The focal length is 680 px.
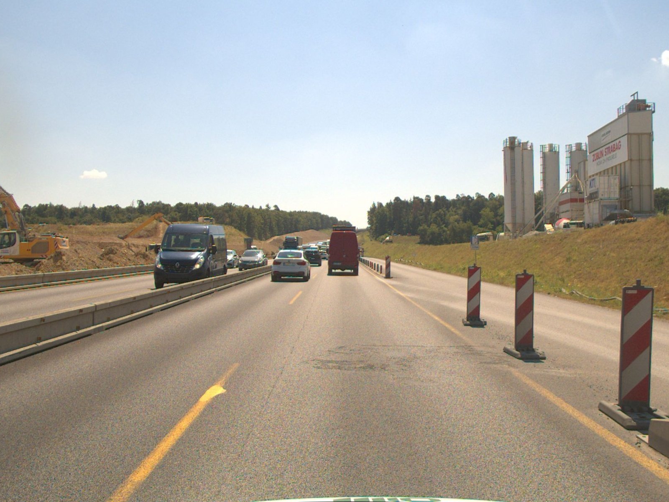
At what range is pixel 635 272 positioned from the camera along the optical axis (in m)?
27.9

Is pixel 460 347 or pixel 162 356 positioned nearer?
pixel 162 356

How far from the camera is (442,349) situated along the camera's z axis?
10.7 metres

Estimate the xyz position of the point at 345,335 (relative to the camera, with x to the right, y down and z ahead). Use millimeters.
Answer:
(197, 1475, 12422)

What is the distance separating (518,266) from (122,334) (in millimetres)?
36479

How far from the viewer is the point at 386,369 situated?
879 centimetres

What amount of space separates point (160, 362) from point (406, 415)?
4208 mm

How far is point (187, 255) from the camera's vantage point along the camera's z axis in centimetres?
2667

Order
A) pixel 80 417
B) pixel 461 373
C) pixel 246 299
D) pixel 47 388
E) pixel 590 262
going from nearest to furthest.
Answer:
pixel 80 417 → pixel 47 388 → pixel 461 373 → pixel 246 299 → pixel 590 262

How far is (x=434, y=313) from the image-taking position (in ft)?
55.8

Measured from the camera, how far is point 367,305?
18.9 metres

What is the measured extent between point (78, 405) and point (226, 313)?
9721 millimetres

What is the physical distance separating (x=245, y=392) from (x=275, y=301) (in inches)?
508

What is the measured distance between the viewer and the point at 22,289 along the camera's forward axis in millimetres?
24754

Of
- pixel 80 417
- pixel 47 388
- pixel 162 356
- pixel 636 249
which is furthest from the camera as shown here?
pixel 636 249

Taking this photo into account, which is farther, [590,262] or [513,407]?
[590,262]

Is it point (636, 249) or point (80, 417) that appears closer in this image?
point (80, 417)

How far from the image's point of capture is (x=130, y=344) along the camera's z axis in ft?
36.3

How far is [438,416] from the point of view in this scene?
6287mm

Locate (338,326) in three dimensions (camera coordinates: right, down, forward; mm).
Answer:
(76, 1459, 13698)

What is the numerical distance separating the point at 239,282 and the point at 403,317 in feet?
50.1

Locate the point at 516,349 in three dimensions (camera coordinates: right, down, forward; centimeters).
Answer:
(275, 142, 1017)

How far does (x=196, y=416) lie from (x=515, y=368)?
4550mm
